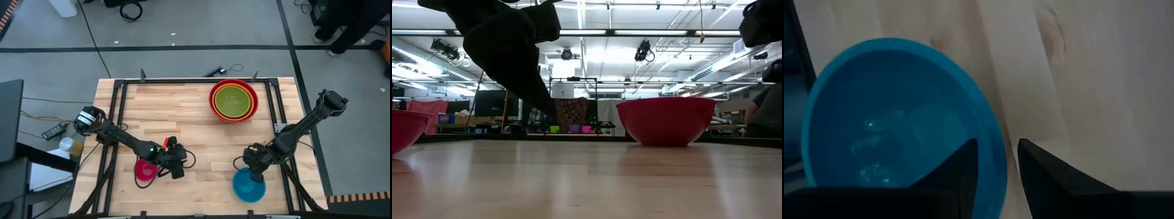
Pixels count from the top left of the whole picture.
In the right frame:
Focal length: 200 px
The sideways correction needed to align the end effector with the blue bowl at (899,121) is 8.2 cm left.
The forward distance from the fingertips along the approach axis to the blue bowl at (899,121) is 6.5 cm.
